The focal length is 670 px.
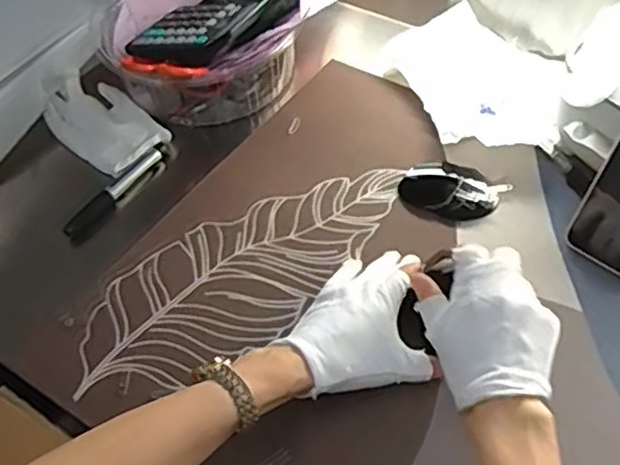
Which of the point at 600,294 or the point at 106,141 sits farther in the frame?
the point at 106,141

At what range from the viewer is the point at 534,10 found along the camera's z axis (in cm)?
77.5

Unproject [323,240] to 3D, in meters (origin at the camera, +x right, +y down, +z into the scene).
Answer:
(0.013, 0.008, 0.631)

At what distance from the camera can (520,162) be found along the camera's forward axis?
66.4cm

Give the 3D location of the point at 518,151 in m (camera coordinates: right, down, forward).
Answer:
(0.209, -0.081, 0.665)

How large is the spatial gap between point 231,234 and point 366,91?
0.781ft

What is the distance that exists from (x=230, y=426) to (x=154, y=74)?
37.7 centimetres

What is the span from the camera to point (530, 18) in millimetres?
774

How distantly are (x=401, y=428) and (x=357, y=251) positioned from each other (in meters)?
0.174

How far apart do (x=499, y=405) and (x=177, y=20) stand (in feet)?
1.778

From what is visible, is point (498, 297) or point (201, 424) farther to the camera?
point (498, 297)

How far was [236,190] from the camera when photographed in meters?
0.670

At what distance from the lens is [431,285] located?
1.645 ft

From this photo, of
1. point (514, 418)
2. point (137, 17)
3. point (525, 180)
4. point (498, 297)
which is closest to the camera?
point (514, 418)

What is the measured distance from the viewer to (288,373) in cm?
46.8

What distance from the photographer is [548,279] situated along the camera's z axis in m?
0.580

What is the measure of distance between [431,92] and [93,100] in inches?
14.63

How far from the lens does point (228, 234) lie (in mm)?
642

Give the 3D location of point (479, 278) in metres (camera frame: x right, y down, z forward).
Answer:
(0.124, 0.033, 0.486)

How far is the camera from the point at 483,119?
27.67 inches

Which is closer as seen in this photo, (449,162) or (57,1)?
(449,162)

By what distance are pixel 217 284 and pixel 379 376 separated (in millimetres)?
187

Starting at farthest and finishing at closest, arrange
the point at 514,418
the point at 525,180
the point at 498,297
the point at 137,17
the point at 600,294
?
the point at 137,17 → the point at 525,180 → the point at 600,294 → the point at 498,297 → the point at 514,418
